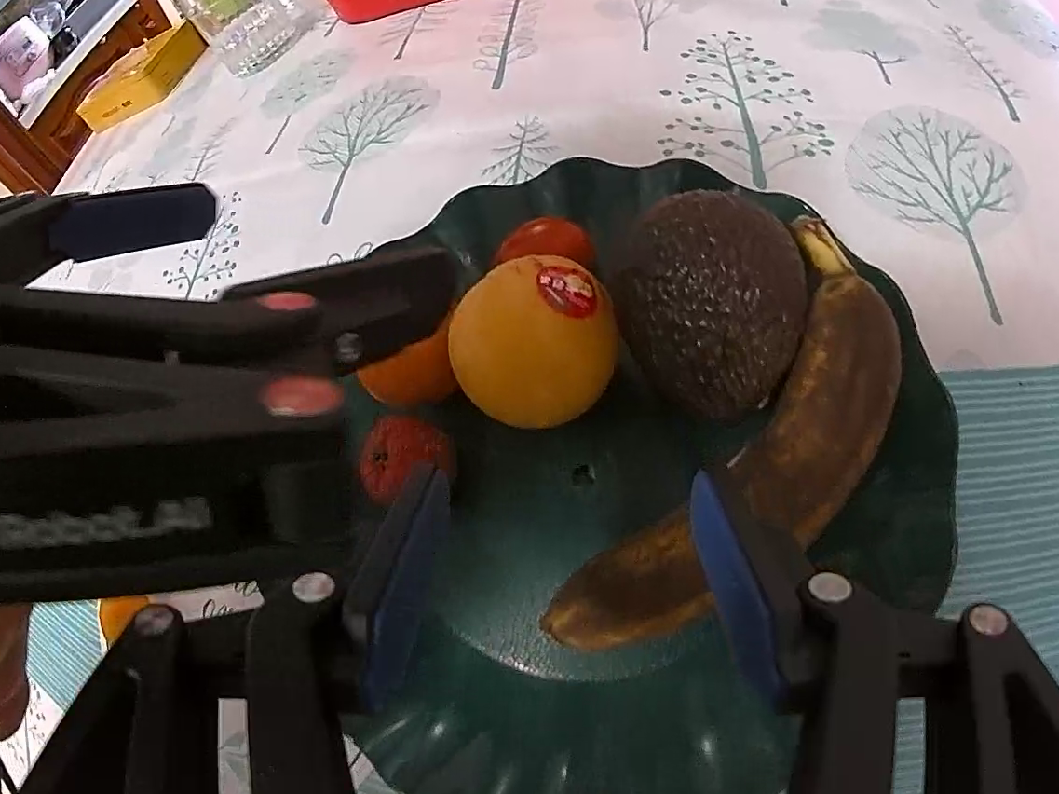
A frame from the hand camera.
Q: Would lifting the brown overripe banana straight up in the picture leave it on the right side of the image?
A. no B. yes
A: B. yes
Q: If the small red fruit @ column 549, row 236 and the brown overripe banana were lined up directly in front of the lens without changing how far each is from it, which would be at least partly hidden, the brown overripe banana or the small red fruit @ column 549, row 236?
A. the brown overripe banana B. the small red fruit
A: B. the small red fruit
Q: Cutting away the image from the top down, is the small red fruit @ column 549, row 236 gone before the brown overripe banana?
A. yes B. no
A: A. yes
Q: Moving from the small red fruit @ column 549, row 236 to the brown overripe banana, does the horizontal pixel coordinate increase?
A. yes B. no
A: A. yes
